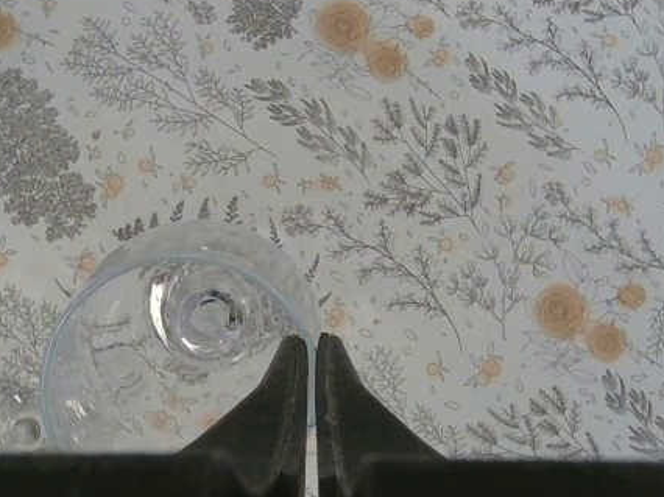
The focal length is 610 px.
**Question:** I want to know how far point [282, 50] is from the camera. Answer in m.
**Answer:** 0.450 m from the camera.

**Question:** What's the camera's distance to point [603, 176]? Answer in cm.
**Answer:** Estimated at 45.9 cm.

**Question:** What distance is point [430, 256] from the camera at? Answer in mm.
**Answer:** Estimated at 442 mm.

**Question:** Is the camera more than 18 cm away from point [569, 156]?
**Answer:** Yes.

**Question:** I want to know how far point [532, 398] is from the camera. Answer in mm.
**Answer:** The camera is 437 mm from point [532, 398].

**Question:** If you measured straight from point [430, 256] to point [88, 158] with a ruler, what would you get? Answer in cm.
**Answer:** 25.4 cm or so.

